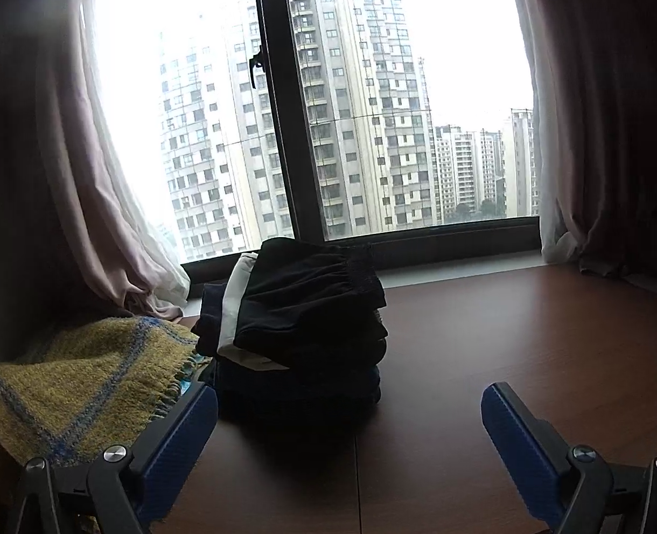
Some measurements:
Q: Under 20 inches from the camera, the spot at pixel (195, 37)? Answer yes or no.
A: no
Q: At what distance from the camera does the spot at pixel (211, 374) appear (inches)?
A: 19.6 inches
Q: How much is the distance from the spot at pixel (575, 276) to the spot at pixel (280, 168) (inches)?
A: 32.4 inches
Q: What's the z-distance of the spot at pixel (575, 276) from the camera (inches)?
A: 26.1 inches
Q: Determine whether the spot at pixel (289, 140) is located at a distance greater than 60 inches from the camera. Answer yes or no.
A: no
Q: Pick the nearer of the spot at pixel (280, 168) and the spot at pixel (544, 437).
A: the spot at pixel (544, 437)
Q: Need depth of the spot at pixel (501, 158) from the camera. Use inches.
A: 31.8 inches
